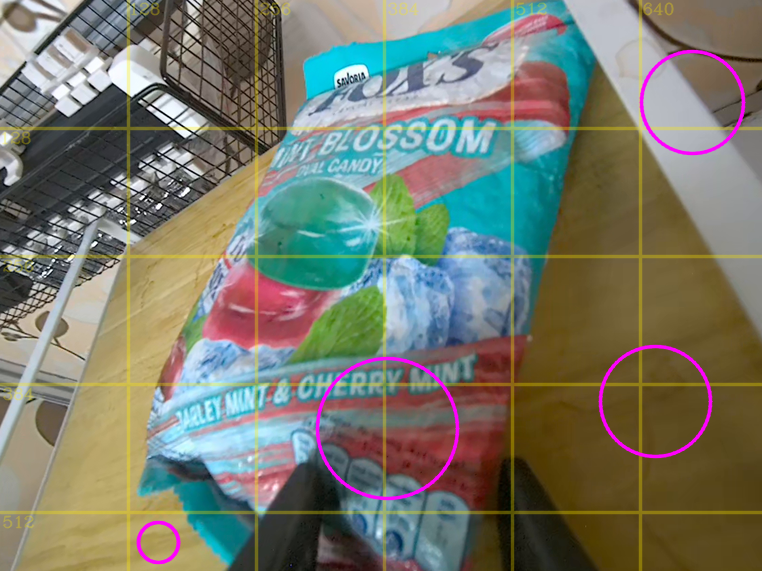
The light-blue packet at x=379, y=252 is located 0.048 metres from the end effector's fingertips.
